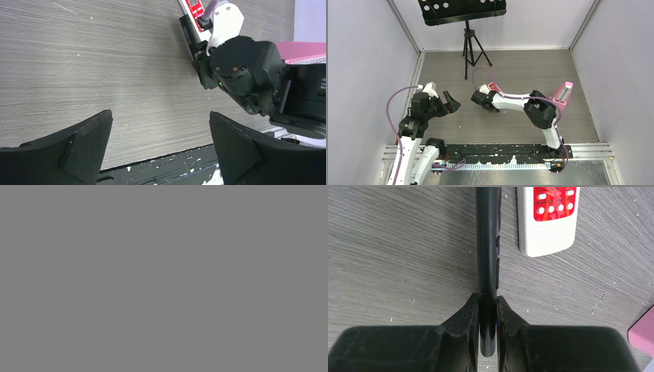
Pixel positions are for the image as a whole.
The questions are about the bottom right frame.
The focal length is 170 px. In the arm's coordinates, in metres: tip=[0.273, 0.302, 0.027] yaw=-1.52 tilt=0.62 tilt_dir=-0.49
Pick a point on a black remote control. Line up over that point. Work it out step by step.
Black remote control: at (487, 244)
Where the gripper would land: (484, 293)
Offset right in the image ≈ -0.012 m
Offset up in the image ≈ 0.053 m
Image right, in the arm's axes = (cos(yaw), sin(yaw)) = (cos(-1.52), sin(-1.52)) = (0.051, -0.999)
Image up, in the arm's axes = (-sin(yaw), cos(yaw)) = (0.999, 0.051)
Move = offset right × image right + offset up × image up = -0.012 × (0.051, -0.999) + 0.053 × (0.999, 0.051) = (0.052, 0.015) m
Goal = tip + move = (0.273, 0.302) + (0.052, 0.015) = (0.325, 0.317) m
Length of the move = √(0.052² + 0.015²) = 0.054 m
Lined up before the move (within 0.02 m)? 0.054 ≥ 0.02, so no
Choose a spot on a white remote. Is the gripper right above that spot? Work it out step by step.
White remote: at (547, 221)
Where the gripper would land: (484, 293)
Offset right in the image ≈ 0.048 m
Offset up in the image ≈ 0.066 m
Image right, in the arm's axes = (cos(yaw), sin(yaw)) = (cos(-1.52), sin(-1.52)) = (0.051, -0.999)
Image up, in the arm's axes = (-sin(yaw), cos(yaw)) = (0.999, 0.051)
Move = offset right × image right + offset up × image up = 0.048 × (0.051, -0.999) + 0.066 × (0.999, 0.051) = (0.068, -0.045) m
Goal = tip + move = (0.273, 0.302) + (0.068, -0.045) = (0.341, 0.257) m
Length of the move = √(0.068² + (-0.045)²) = 0.082 m
Lined up (within 0.02 m)? 0.082 ≥ 0.02, so no
